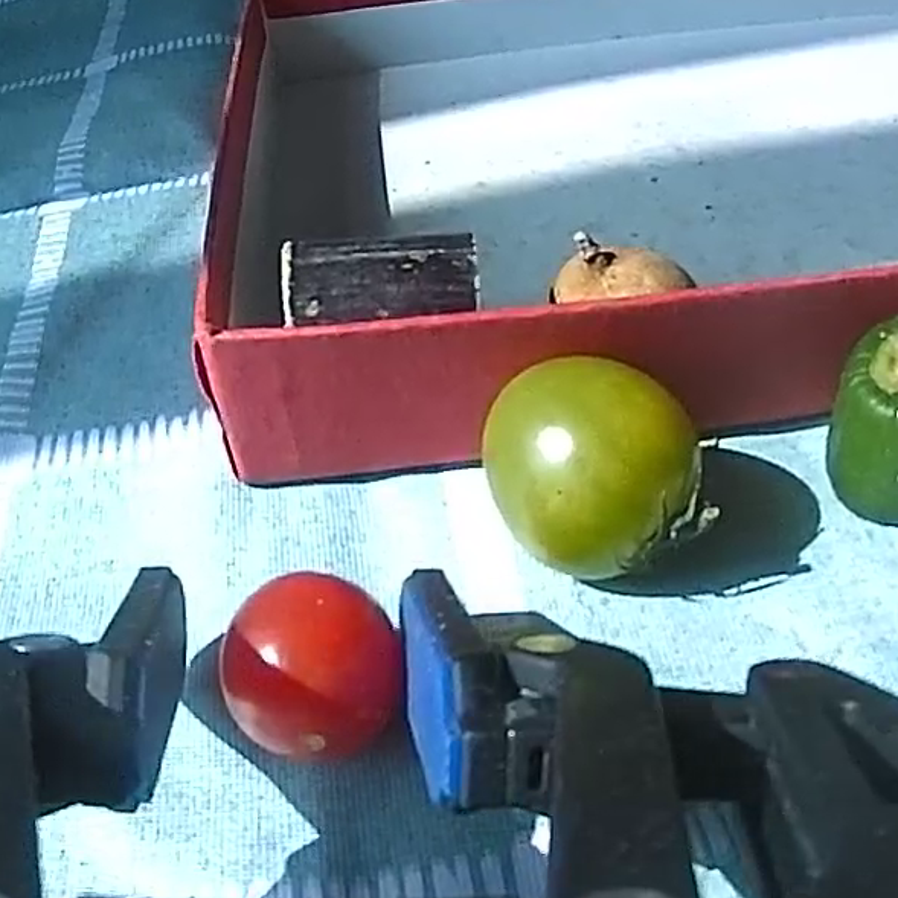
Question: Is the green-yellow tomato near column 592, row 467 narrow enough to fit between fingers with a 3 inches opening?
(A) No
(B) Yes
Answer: (B)

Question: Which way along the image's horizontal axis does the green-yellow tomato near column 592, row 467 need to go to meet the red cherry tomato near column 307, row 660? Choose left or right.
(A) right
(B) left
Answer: (B)

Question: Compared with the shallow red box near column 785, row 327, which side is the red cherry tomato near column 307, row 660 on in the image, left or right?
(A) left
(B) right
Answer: (A)

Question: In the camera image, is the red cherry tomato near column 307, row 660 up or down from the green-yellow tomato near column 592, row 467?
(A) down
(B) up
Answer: (A)

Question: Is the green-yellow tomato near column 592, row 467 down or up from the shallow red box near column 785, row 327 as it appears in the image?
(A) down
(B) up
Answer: (A)

